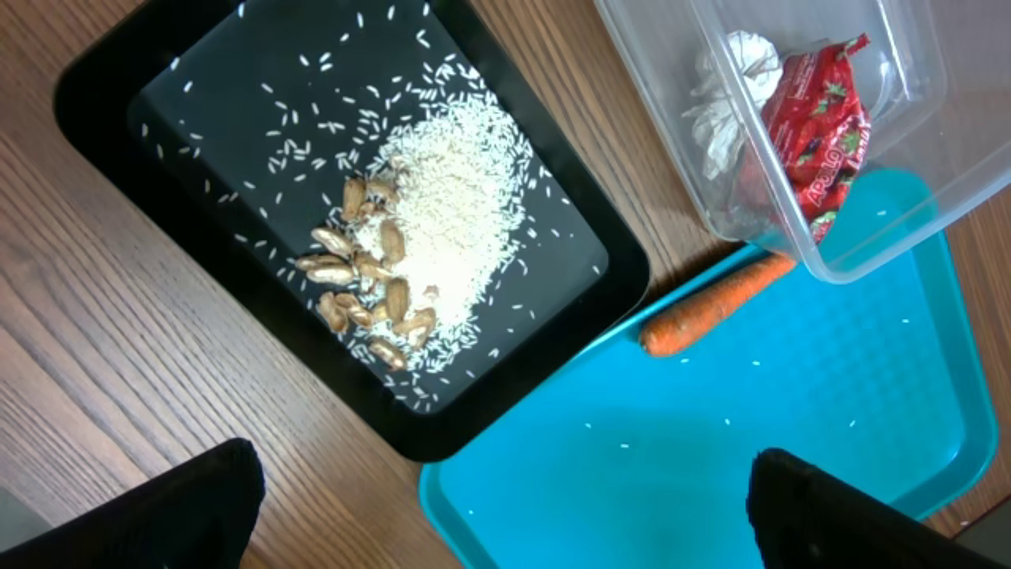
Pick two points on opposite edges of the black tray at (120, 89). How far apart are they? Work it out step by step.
True size ~ 19.8 cm
Opposite edges: (243, 303), (492, 38)
Apparent size = sqrt((492 - 243)**2 + (303 - 38)**2) = 364 px
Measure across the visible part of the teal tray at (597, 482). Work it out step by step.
True size ~ 42.8 cm
Opposite edges: (423, 506), (972, 341)
Apparent size = sqrt((972 - 423)**2 + (506 - 341)**2) = 573 px
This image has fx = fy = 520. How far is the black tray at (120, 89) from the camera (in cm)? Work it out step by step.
Depth = focal length * true size / apparent size = 520 * 19.8 / 364 = 28.3 cm
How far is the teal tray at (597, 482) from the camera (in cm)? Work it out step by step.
Depth = focal length * true size / apparent size = 520 * 42.8 / 573 = 38.8 cm
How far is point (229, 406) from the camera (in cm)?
31.5
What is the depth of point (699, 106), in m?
0.269
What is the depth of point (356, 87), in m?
0.282
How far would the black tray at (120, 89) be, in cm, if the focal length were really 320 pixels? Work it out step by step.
Depth = focal length * true size / apparent size = 320 * 19.8 / 364 = 17.4 cm
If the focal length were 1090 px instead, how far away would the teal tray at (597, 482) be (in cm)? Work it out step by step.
Depth = focal length * true size / apparent size = 1090 * 42.8 / 573 = 81.4 cm
